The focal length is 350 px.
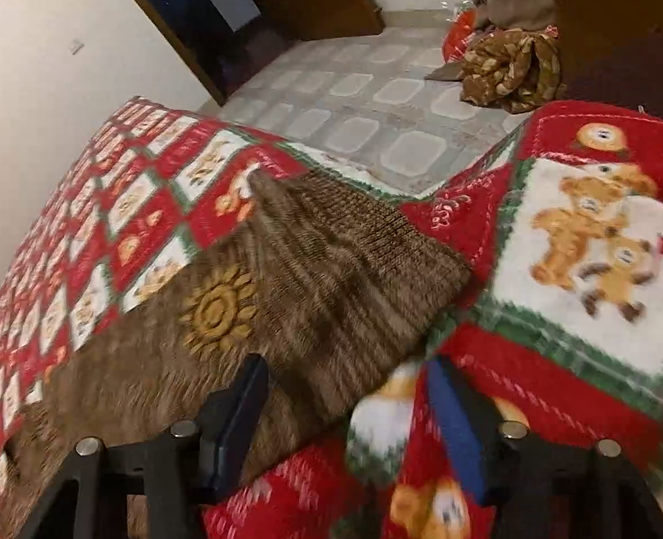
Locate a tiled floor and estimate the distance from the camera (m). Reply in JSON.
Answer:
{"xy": [371, 104], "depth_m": 1.305}

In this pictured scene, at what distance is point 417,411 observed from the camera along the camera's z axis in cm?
11.5

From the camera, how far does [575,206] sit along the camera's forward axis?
4.46 inches

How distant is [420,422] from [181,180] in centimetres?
31.4

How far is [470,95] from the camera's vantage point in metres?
1.012

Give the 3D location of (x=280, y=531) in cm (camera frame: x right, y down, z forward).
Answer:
(-2.3, 11.3, 11.7)

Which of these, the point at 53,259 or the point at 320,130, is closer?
the point at 53,259

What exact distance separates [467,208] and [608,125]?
9.1cm

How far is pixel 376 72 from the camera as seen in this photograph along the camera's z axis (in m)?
1.438

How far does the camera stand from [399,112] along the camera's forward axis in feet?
3.923

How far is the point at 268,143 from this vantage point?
0.287 meters

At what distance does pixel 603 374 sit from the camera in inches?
3.34

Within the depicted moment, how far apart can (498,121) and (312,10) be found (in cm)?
162.5

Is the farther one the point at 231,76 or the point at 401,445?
the point at 231,76

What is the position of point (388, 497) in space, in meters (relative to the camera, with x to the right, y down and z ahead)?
(0.020, 0.084, 0.107)

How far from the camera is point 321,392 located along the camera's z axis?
5.44 inches

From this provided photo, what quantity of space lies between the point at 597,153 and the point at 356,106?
1382 millimetres

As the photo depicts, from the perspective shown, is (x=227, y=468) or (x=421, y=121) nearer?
(x=227, y=468)
